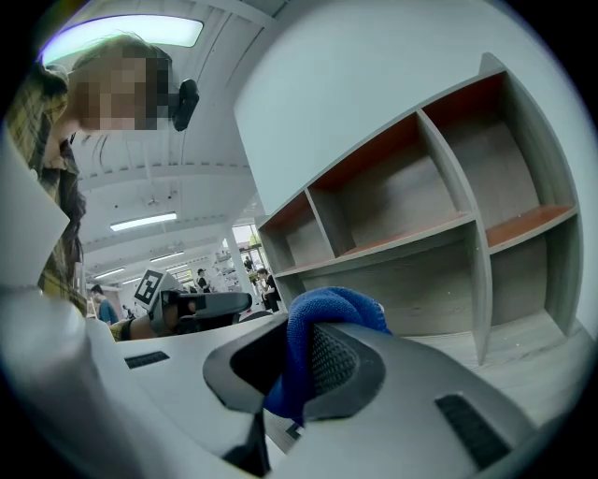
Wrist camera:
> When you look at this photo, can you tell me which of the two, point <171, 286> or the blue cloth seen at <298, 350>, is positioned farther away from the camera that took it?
point <171, 286>
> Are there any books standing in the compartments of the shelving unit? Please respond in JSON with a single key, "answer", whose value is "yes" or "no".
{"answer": "no"}
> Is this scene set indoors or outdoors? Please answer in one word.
Indoors
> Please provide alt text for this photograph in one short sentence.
A gripper holds a piece of blue fabric in front of an empty shelving unit.
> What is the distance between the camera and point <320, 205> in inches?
14.5
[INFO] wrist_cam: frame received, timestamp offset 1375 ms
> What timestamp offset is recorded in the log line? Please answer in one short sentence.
The recorded timestamp offset is 1375 ms.
